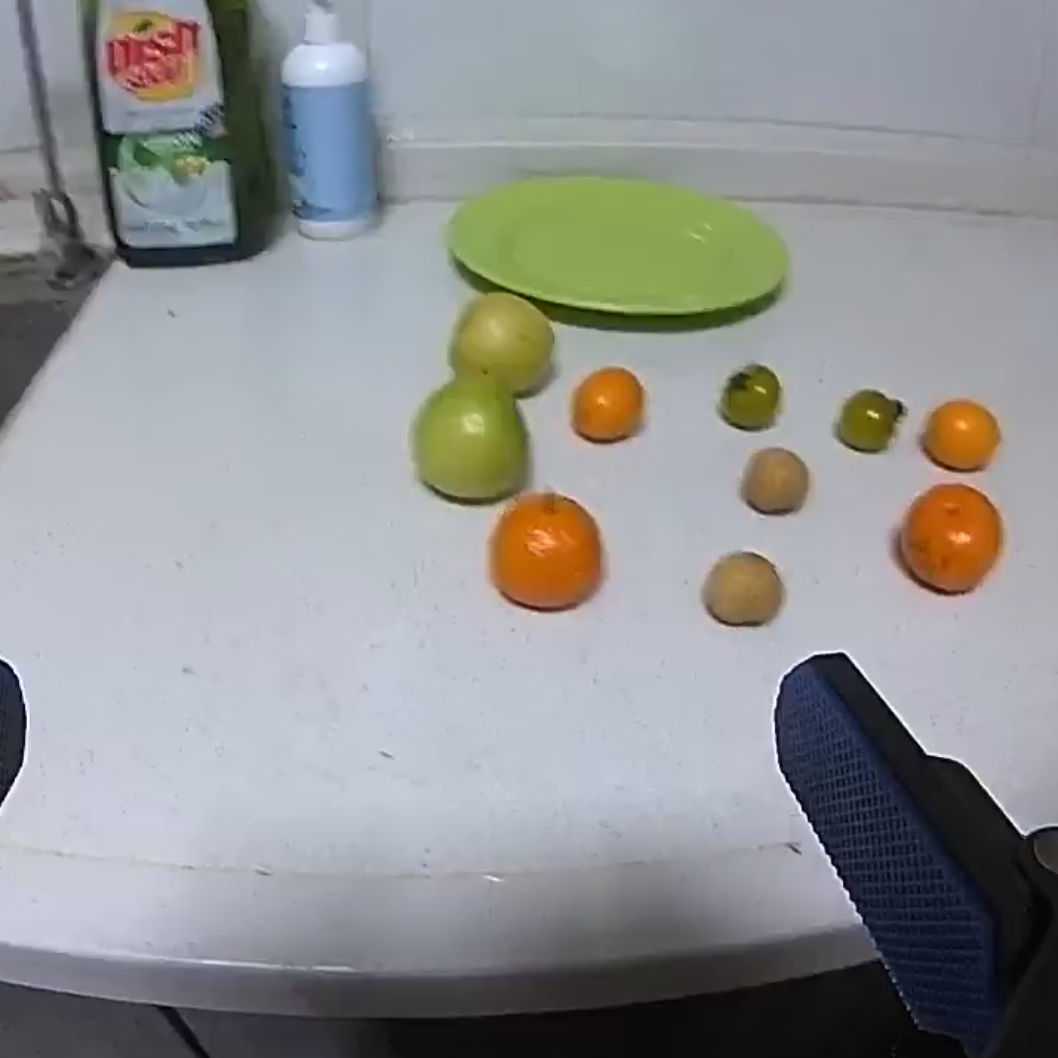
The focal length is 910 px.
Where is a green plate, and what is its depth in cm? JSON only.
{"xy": [620, 246], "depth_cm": 58.5}
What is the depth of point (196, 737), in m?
0.273
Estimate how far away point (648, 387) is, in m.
0.445
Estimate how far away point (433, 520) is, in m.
0.363
